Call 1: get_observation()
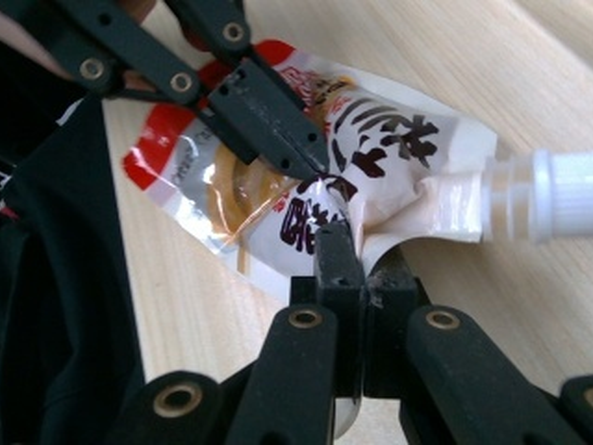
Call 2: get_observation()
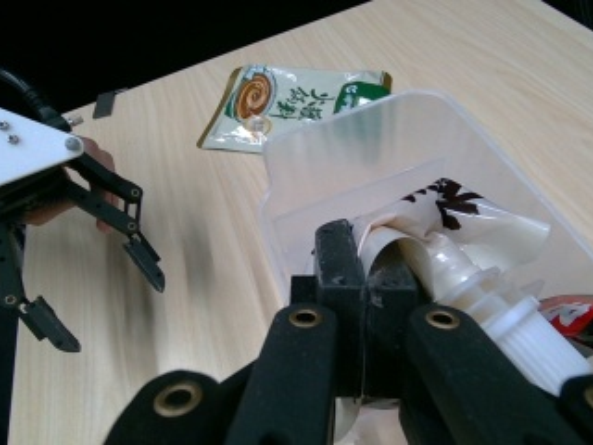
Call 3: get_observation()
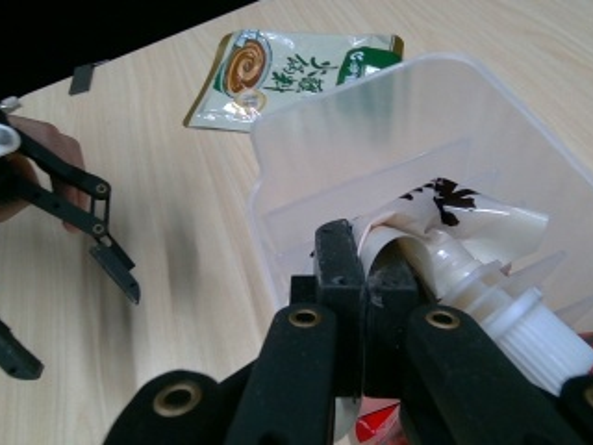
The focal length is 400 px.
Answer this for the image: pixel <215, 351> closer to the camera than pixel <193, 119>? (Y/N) Y
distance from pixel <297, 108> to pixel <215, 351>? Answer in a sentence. The distance is about 6.1 inches.
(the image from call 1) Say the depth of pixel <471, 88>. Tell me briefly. 5.2 inches from the camera.
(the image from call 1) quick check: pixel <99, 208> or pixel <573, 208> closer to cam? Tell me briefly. Should be pixel <573, 208>.
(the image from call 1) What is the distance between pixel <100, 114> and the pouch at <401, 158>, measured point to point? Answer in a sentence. I'd say 10.5 inches.
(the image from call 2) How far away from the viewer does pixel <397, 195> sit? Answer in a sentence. I'd say 10.6 inches.
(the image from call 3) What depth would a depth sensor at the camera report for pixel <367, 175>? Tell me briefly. Around 8.7 inches.
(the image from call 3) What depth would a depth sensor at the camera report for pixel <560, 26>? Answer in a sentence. That's 13.4 inches.
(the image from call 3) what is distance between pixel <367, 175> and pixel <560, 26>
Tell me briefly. ~10.5 inches
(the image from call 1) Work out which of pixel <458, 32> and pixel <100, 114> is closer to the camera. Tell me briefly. Pixel <458, 32>, I think.
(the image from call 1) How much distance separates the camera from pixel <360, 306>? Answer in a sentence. Its depth is about 2.9 inches.
